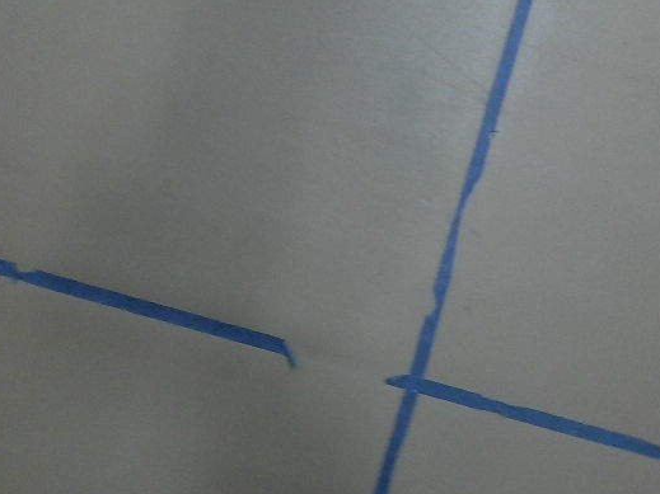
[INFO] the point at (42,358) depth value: 38.4 centimetres
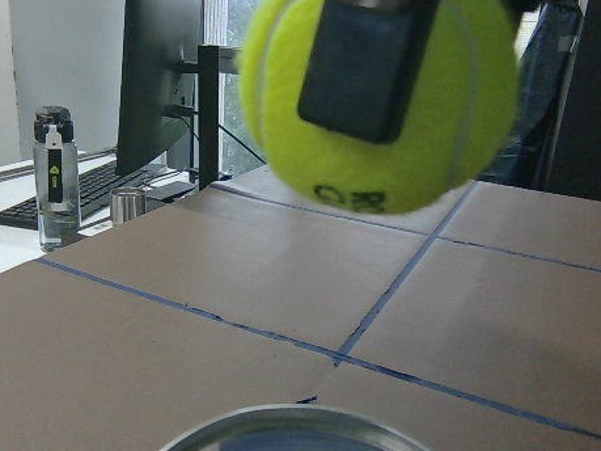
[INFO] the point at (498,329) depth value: 66.0 centimetres
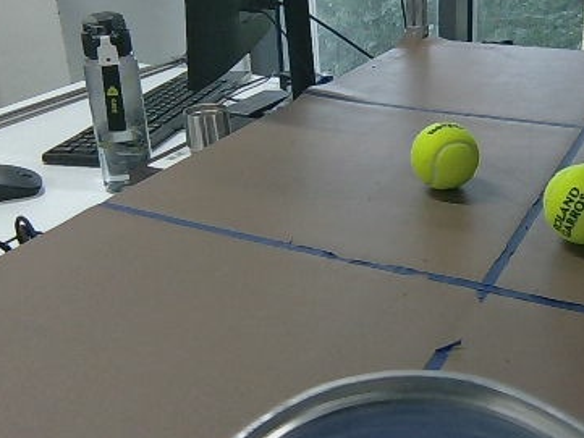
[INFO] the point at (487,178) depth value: 76.1 centimetres
